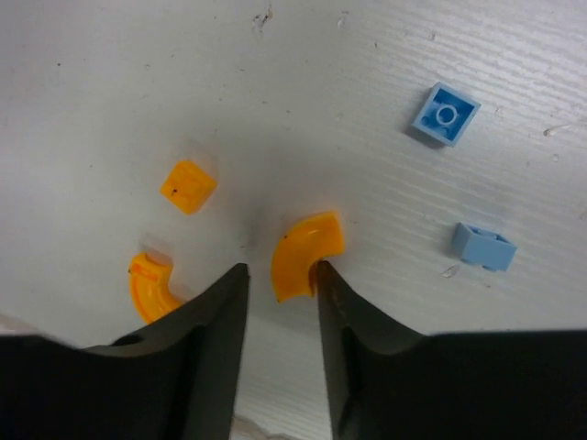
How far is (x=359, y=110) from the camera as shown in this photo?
0.441 ft

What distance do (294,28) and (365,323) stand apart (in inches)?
4.21

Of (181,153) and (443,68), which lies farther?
(181,153)

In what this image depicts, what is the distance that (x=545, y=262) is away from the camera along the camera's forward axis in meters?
0.135

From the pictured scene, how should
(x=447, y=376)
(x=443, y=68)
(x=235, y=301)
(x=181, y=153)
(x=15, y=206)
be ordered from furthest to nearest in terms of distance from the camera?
(x=15, y=206), (x=181, y=153), (x=443, y=68), (x=235, y=301), (x=447, y=376)

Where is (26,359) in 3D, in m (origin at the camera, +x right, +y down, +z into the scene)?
(-0.024, 0.012, 0.032)

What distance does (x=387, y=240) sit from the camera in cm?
14.4

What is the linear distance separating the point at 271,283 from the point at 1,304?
14.9cm

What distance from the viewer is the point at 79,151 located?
159 mm

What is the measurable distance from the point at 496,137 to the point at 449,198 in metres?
0.026

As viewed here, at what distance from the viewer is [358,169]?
0.458ft

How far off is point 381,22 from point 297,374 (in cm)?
14.9

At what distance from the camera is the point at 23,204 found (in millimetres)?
172

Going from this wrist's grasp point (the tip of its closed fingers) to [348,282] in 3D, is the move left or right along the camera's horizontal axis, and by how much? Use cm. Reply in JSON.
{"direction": "right", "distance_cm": 2.8}

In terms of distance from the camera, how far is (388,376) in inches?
1.70

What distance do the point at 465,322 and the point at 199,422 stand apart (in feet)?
0.382

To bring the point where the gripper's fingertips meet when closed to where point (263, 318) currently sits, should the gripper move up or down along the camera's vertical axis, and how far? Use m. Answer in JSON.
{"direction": "down", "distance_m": 0.024}

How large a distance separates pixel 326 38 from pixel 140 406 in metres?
0.127

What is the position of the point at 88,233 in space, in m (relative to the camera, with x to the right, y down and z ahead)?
(-0.097, 0.005, 0.169)

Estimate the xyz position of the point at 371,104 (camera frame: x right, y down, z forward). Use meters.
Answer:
(0.028, -0.044, 0.133)

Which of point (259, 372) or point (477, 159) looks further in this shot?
point (259, 372)

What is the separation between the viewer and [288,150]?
143mm

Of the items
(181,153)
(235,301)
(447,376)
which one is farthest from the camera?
(181,153)

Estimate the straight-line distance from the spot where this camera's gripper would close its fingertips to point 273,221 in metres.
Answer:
0.020

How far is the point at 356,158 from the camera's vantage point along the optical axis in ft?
0.455

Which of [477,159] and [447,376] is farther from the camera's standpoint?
[477,159]

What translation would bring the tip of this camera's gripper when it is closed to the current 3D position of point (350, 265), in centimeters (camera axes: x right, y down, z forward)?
(2.8, -0.2, 0.0)
